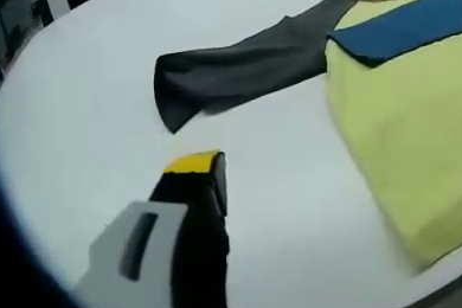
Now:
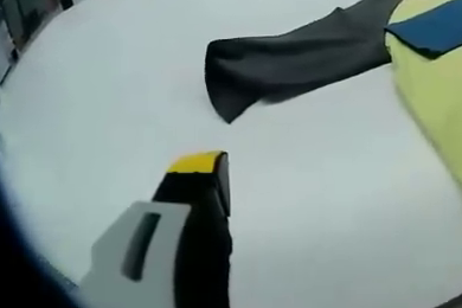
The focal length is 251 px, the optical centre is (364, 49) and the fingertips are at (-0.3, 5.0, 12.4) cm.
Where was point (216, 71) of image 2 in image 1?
[163, 84]
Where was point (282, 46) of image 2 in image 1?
[226, 58]
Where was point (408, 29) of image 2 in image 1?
[352, 35]
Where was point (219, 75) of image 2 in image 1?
[166, 88]
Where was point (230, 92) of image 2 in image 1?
[174, 105]
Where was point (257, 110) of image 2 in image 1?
[198, 122]
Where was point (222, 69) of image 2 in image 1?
[168, 82]
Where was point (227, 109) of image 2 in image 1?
[172, 120]
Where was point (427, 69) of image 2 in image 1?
[364, 78]
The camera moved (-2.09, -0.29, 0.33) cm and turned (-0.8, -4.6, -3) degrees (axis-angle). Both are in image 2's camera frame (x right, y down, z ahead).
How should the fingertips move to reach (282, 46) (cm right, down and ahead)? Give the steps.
Match in image 1: (226, 58)
Lens distortion: too large to triangulate
Depth by eye ≈ 31.2 cm
Right of the camera ≈ -10.6 cm
Down from the camera ≈ -0.4 cm
From the fingertips = (right, down, depth) − fingertips = (-10.6, -0.4, 31.2) − (-0.3, 5.0, 12.4) = (-10.3, -5.4, 18.8) cm
Would closing now pinch that exact spot? no
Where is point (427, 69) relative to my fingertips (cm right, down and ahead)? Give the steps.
Match in image 1: (364, 78)
Lens distortion: too large to triangulate
Depth by eye ≈ 29.3 cm
Right of the camera ≈ 7.5 cm
Down from the camera ≈ 2.4 cm
From the fingertips = (right, down, depth) − fingertips = (7.5, 2.4, 29.3) − (-0.3, 5.0, 12.4) = (7.8, -2.6, 16.9) cm
Would closing now pinch that exact spot? no
